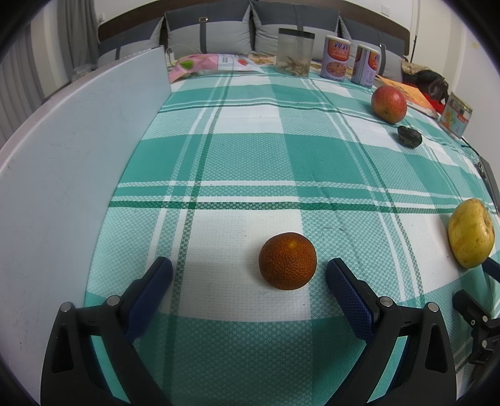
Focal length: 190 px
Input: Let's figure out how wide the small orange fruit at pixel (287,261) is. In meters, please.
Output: 0.030 meters
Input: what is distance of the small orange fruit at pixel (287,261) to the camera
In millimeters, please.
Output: 89 millimeters
